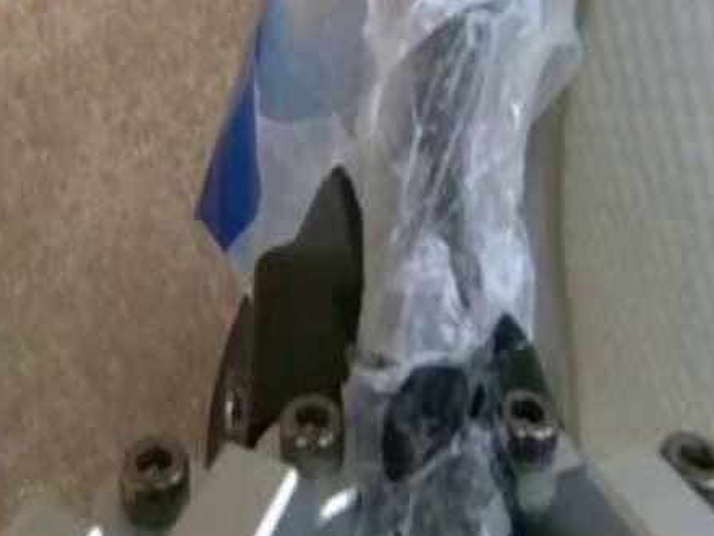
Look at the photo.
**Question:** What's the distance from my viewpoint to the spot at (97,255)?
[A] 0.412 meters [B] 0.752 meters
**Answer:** [A] 0.412 meters

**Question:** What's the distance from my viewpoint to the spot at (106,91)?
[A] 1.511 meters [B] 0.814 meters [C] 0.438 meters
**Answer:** [C] 0.438 meters

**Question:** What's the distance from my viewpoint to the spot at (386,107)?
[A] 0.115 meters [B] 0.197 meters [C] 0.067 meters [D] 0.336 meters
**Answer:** [A] 0.115 meters

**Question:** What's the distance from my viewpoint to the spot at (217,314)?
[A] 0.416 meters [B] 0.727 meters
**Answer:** [A] 0.416 meters

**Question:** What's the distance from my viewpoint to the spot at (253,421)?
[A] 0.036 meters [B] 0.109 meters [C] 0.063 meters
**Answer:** [B] 0.109 meters

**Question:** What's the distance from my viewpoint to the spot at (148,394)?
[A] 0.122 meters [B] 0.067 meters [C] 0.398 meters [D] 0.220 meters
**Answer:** [C] 0.398 meters

